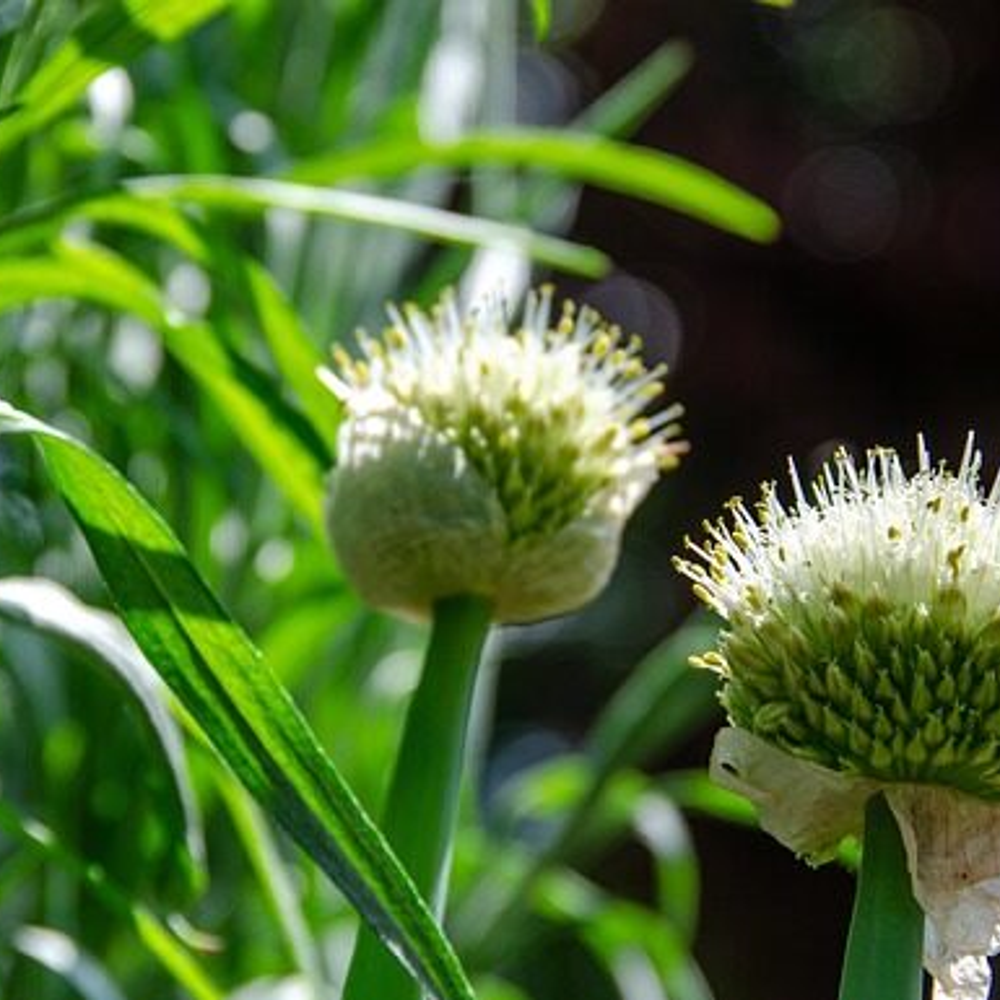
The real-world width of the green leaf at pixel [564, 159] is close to 0.6 cm.
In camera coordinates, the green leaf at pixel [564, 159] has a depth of 56.4 cm.
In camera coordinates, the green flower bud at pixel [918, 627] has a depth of 40.7 cm.
